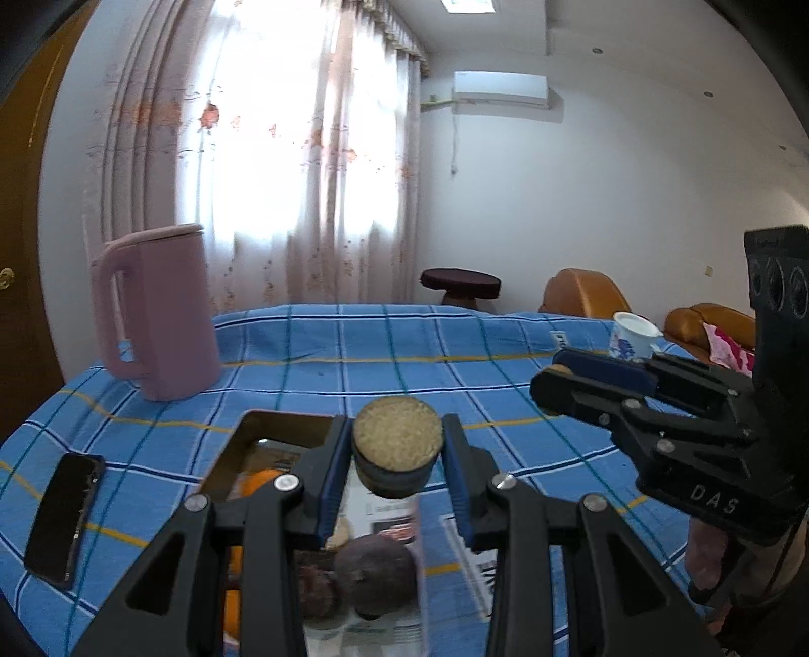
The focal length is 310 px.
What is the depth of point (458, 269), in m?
2.466
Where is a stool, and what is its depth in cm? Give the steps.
Location: (460, 283)
Endpoints: (420, 282), (499, 294)
Size in pixels = √((499 − 420)² + (294 − 282)²) = 80 px
Actual size ≈ 58.4 cm
Distance from the camera = focal length × actual size ÷ size in pixels = 310 × 58.4 ÷ 80 = 226.3 cm
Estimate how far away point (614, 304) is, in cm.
122.4
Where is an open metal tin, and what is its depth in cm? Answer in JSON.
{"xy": [273, 430], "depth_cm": 26.3}
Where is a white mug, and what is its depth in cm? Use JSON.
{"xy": [632, 336], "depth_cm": 42.0}
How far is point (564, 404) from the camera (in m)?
0.120
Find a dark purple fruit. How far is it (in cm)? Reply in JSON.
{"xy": [374, 569], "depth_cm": 12.8}
